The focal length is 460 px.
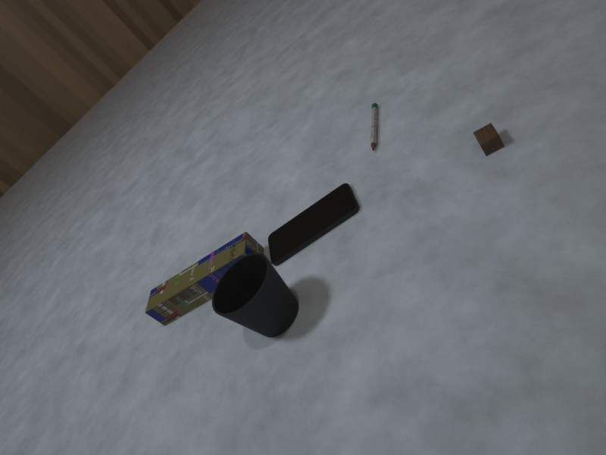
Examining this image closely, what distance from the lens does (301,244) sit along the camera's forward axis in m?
0.64

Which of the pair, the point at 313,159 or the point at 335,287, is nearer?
the point at 335,287

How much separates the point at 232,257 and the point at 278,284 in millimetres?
145

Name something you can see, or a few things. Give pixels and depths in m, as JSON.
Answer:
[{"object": "block", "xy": [488, 139], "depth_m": 0.528}, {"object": "cup", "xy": [265, 305], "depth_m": 0.523}, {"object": "phone", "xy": [312, 224], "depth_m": 0.655}, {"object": "box", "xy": [197, 280], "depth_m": 0.679}]

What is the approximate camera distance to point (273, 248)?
67.7 centimetres

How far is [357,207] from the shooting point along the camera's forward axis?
0.62 meters

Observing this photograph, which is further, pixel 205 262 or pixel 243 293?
pixel 205 262

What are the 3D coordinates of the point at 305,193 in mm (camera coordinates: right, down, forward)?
(4, -54, 736)

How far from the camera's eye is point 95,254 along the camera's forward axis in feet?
3.83

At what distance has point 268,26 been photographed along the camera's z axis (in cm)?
159.1

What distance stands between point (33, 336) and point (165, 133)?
2.431 ft

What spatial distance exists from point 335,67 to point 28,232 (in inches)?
58.33

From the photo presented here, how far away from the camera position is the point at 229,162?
39.99 inches

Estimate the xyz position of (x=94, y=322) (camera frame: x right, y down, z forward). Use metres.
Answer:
(-0.413, 0.188, 0.911)

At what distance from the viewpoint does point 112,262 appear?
1.06m

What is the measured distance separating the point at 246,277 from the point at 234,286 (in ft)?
0.06

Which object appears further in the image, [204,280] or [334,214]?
[204,280]

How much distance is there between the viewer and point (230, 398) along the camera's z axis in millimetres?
544
